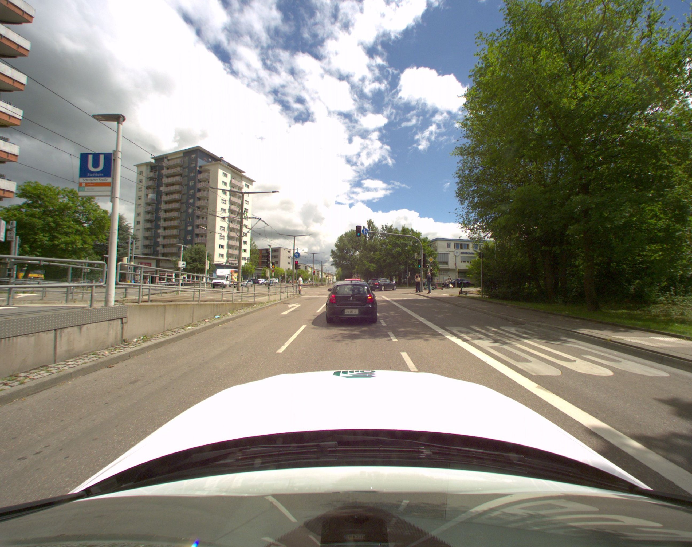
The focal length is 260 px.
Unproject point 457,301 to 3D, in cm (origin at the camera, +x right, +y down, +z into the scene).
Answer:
(602, 163, 1453)

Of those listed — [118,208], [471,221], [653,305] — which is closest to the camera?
[118,208]

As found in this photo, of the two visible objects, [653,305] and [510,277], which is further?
[510,277]

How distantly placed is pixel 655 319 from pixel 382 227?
199 ft

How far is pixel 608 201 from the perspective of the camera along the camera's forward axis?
26.9 ft

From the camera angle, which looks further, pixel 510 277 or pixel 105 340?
pixel 510 277

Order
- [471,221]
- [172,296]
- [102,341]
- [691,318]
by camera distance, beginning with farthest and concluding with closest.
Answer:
[172,296] > [471,221] > [691,318] > [102,341]

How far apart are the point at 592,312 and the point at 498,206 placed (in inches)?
211

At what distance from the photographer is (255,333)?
23.1ft

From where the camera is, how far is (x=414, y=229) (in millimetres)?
54728

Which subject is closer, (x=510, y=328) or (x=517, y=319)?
(x=510, y=328)

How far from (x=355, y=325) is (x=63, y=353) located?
6259 mm

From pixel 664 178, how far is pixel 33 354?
16.0m

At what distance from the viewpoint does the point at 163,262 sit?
5964 cm

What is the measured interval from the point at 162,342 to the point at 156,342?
17cm

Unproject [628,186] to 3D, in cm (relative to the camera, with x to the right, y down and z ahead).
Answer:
(909, -275, 847)

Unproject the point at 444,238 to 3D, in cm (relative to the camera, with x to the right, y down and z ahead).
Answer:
(2079, -732, 5758)

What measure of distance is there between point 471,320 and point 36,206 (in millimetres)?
38560

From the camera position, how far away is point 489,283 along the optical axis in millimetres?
16979

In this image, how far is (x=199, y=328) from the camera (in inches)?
287

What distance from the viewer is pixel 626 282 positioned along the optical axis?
12675 millimetres

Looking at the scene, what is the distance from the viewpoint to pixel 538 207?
9179mm

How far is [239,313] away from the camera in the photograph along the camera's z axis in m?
10.2
